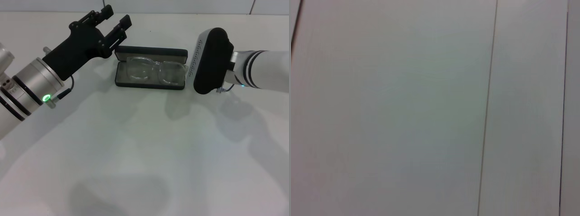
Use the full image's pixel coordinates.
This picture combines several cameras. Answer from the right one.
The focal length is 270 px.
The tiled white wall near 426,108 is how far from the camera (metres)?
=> 0.468 metres
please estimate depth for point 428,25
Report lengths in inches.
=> 19.1 inches
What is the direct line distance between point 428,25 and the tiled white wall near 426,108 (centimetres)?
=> 14.9 centimetres
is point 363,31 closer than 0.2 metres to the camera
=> No
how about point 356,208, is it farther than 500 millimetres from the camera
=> No
